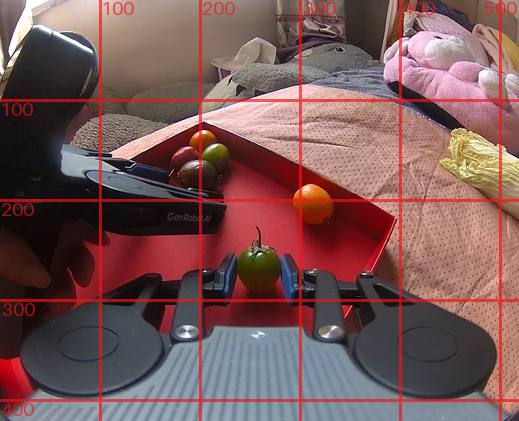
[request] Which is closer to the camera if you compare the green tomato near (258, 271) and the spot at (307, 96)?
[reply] green tomato near (258, 271)
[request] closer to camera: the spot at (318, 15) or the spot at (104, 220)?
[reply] spot at (104, 220)
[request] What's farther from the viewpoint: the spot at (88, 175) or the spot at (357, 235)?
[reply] spot at (357, 235)
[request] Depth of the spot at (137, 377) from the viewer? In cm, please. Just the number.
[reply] 3.7
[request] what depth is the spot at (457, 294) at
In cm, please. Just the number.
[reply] 15.0
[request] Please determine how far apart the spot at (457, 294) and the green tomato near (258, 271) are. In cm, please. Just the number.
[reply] 18.3
